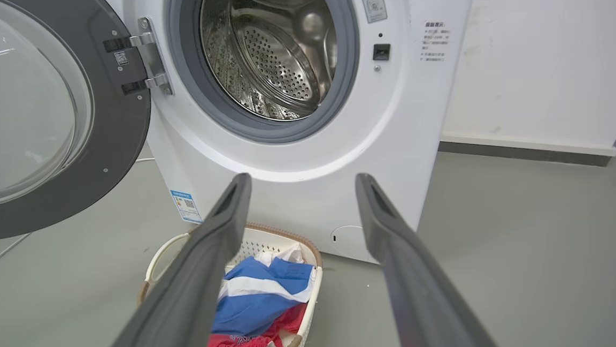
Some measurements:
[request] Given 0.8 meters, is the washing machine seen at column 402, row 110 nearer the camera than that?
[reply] Yes
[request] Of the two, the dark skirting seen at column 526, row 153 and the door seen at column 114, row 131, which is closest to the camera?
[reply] door
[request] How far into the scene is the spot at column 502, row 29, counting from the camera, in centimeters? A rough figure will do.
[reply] 77
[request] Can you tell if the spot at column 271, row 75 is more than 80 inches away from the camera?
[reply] No
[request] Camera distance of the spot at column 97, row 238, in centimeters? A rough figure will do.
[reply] 77
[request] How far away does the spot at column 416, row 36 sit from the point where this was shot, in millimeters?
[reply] 332
